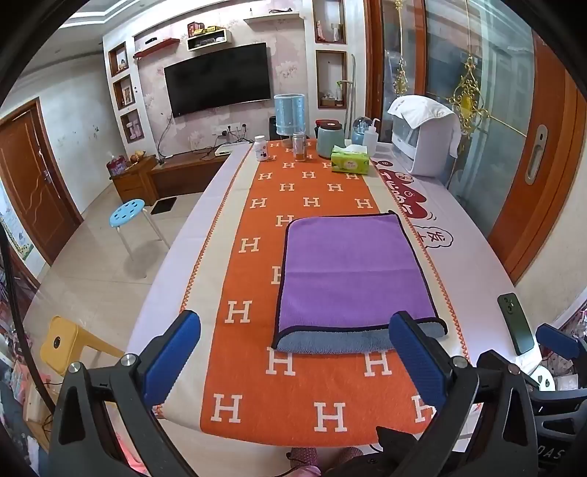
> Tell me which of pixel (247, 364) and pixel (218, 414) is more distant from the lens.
Pixel (247, 364)
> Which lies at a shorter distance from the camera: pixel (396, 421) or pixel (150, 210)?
Pixel (396, 421)
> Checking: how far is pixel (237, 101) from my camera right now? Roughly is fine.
1.87 m
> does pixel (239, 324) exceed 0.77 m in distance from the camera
No
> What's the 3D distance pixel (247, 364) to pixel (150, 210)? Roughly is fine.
2.42 m
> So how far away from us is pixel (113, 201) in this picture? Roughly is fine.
2.44 m
